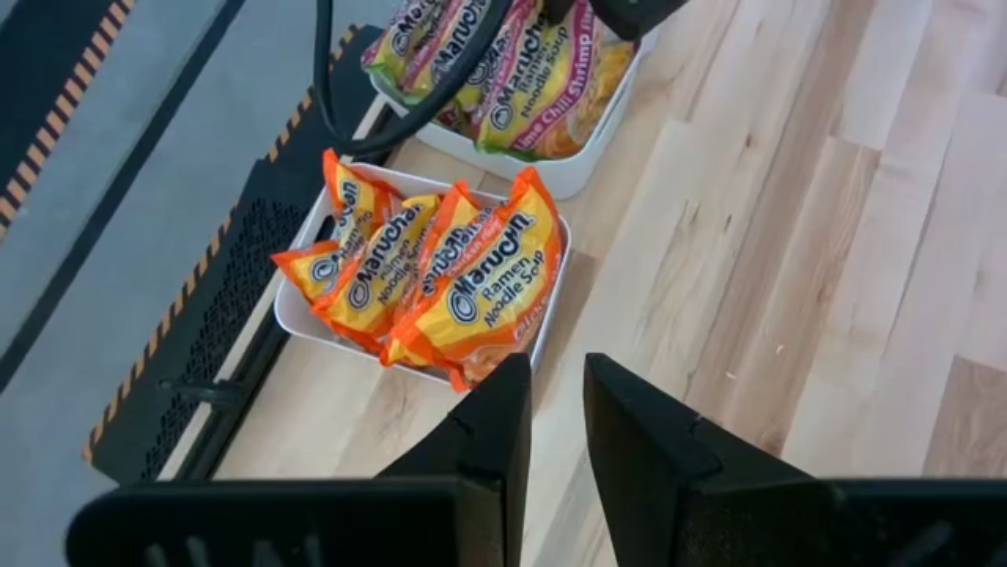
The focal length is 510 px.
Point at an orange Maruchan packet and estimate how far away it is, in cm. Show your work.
Location: (469, 323)
Edge pixels: (438, 362), (558, 217)
Apparent span = √((558 − 438)² + (362 − 217)²) = 188 px
Physical span ≈ 12.4 cm
Distance from the camera = focal length × physical span / apparent span = 510 × 12.4 / 188 = 33.6 cm
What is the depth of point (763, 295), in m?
0.404
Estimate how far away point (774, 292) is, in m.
0.403
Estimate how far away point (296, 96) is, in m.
1.544
